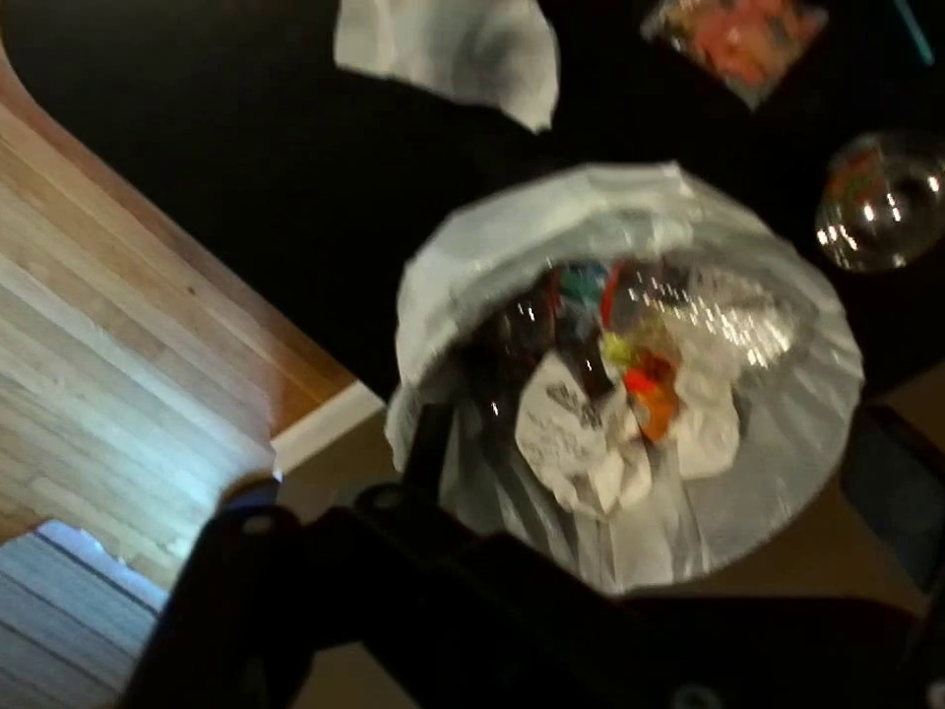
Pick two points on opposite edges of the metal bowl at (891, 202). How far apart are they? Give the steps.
Real size: about 12.3 cm
Edges: (871, 273), (909, 130)
Size in the image = sqrt((909 - 871)^2 + (273 - 130)^2) = 148 px
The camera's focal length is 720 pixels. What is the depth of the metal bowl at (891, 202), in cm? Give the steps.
Depth = focal length * real size / size in the image = 720 * 12.3 / 148 = 59.8 cm
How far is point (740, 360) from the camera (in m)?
0.453
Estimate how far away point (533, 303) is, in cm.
47.8
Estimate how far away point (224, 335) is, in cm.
154.3
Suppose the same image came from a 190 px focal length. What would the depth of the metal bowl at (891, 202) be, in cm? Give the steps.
Depth = focal length * real size / size in the image = 190 * 12.3 / 148 = 15.8 cm
